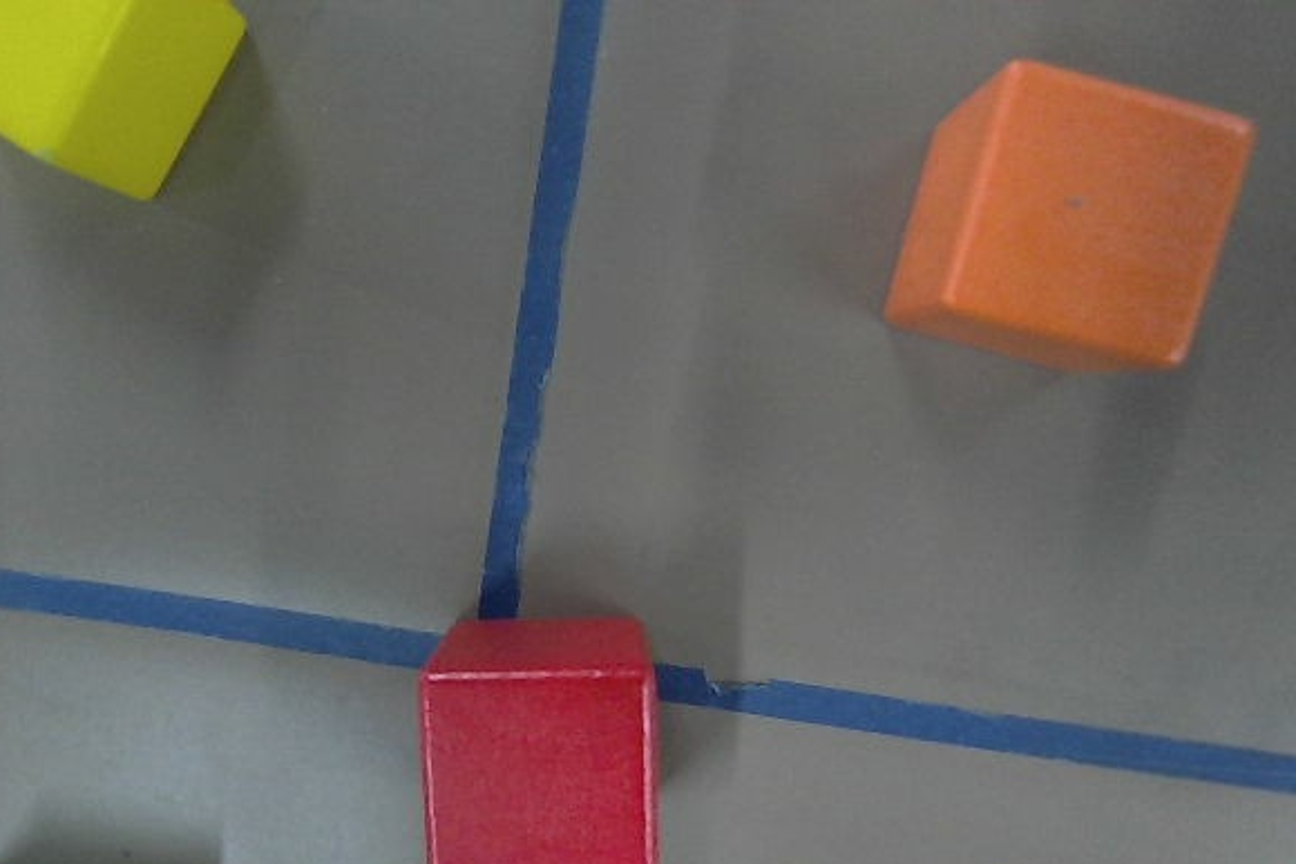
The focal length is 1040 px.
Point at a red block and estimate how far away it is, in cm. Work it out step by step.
Position in the image: (539, 708)
Edge pixels: (424, 757), (656, 753)
Size in the image = sqrt((656 - 424)**2 + (757 - 753)**2) = 232 px
Real size ~ 4.8 cm
Depth = focal length * real size / size in the image = 1040 * 4.8 / 232 = 21.5 cm
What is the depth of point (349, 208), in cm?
25.1
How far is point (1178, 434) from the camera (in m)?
0.250
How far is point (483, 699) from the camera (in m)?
0.211
